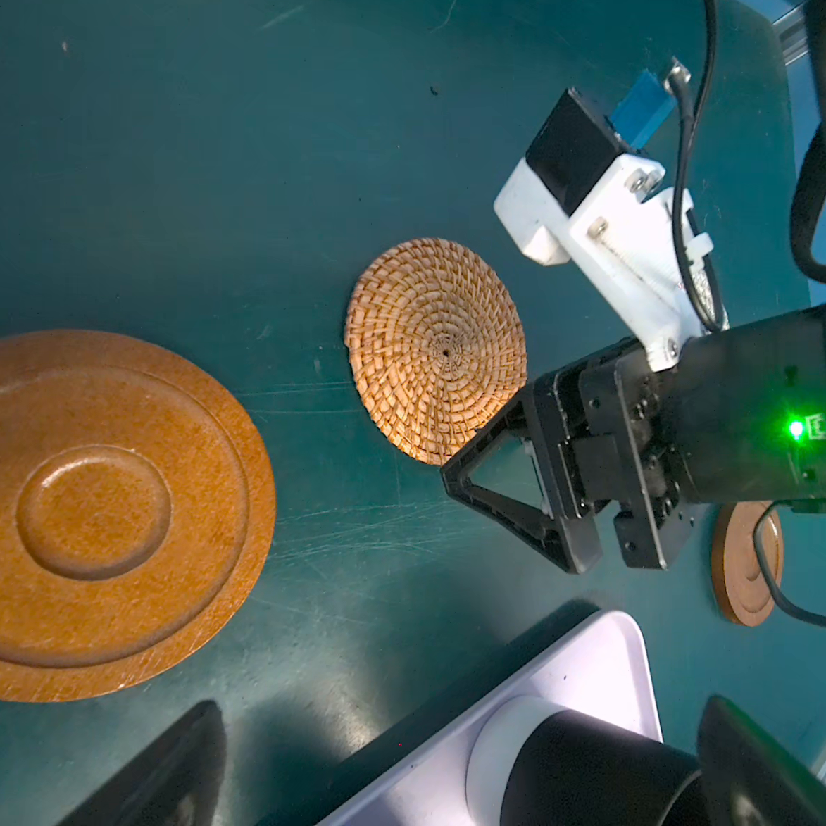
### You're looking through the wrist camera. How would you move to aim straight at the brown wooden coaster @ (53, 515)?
Left: 0.125 m; up: 0.005 m.

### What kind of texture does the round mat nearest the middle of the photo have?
A woven, coiled spiral

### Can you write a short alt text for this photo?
A black robot gripper reaches over a dark green table near several round items and a tray.

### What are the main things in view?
Round brown discs, robot gripper, pale tray, black-and-white cylinder

